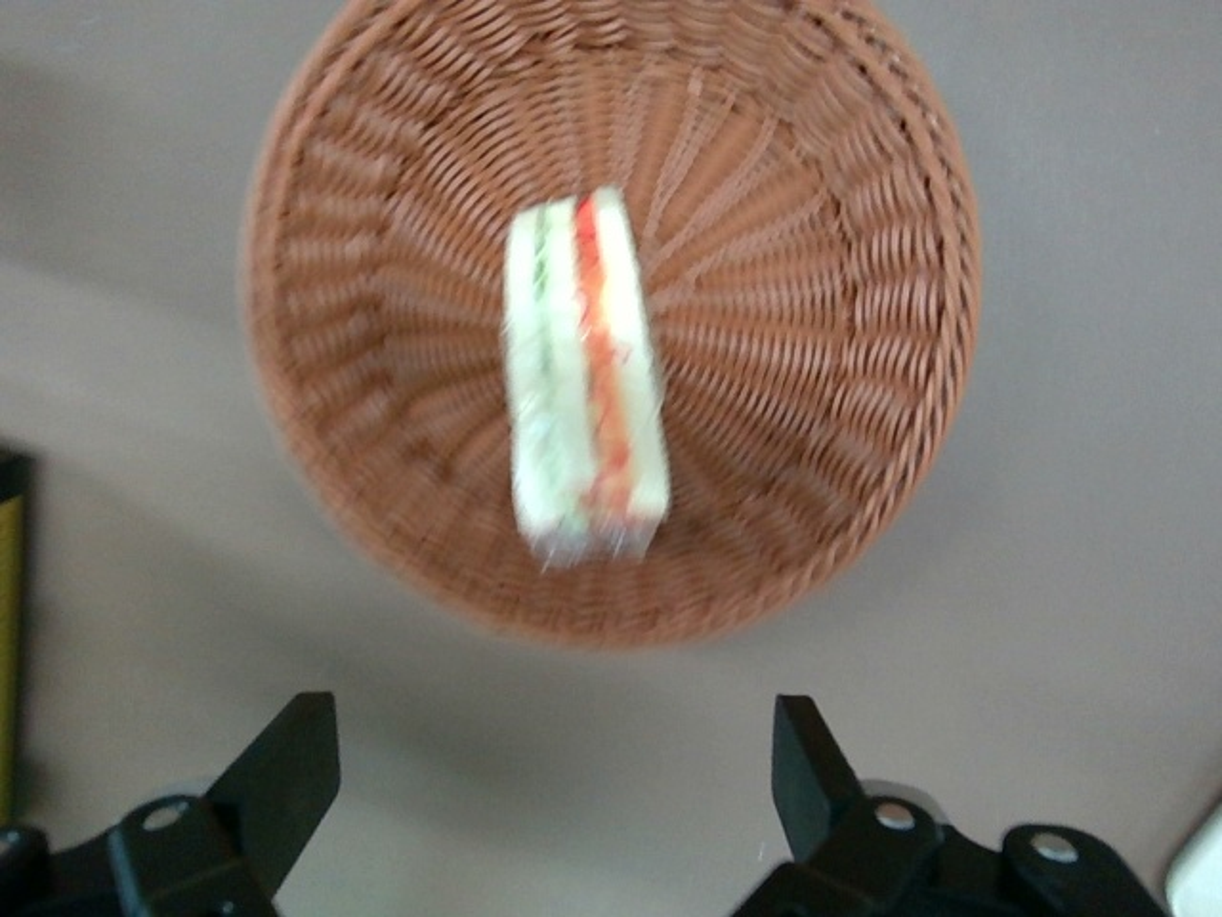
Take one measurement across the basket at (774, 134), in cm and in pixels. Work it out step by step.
Actual span ≈ 29.1 cm
Edges: (249, 323), (974, 323)
Apparent span = 974 − 249 = 725 px
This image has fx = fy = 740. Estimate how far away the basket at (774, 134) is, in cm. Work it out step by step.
Depth = focal length × actual span ÷ apparent span = 740 × 29.1 ÷ 725 = 29.7 cm
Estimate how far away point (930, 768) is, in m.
0.406
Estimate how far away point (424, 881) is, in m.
0.461
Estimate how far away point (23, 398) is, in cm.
38.7
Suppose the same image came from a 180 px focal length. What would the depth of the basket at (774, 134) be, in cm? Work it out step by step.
Depth = focal length × actual span ÷ apparent span = 180 × 29.1 ÷ 725 = 7.2 cm
